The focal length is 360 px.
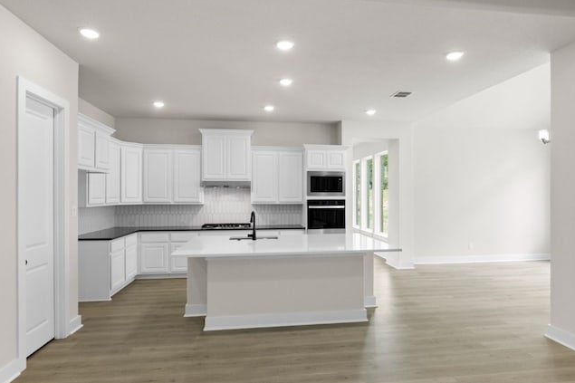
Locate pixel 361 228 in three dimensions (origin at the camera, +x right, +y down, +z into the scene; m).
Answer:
(2.04, 1.02, 9.82)

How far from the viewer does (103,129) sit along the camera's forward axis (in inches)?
188

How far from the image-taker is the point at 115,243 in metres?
4.95

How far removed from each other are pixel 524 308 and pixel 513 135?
444 centimetres

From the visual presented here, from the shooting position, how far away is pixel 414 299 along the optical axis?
4764 mm

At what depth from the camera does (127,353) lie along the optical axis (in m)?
3.15

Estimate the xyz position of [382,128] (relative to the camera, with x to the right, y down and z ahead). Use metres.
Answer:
(1.78, -1.19, 6.71)

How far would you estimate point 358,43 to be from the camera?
3251mm

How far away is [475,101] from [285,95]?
12.8 ft

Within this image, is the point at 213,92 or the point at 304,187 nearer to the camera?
the point at 213,92

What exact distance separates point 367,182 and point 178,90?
612 cm

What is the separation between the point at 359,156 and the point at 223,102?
213 inches

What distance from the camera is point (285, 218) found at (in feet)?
22.4

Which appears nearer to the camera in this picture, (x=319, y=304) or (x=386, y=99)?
(x=319, y=304)

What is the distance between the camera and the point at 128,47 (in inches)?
132

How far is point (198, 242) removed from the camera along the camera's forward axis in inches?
158

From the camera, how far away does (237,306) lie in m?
3.75

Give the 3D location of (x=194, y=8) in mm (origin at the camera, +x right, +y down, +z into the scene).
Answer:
(-688, -1351, 2642)

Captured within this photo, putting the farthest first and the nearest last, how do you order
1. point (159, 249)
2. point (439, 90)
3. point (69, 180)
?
point (159, 249) > point (439, 90) > point (69, 180)

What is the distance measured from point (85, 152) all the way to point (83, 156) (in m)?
0.07

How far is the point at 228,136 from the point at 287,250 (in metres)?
3.27

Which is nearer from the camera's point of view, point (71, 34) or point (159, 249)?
point (71, 34)

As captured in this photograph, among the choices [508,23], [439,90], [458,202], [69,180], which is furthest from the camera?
[458,202]
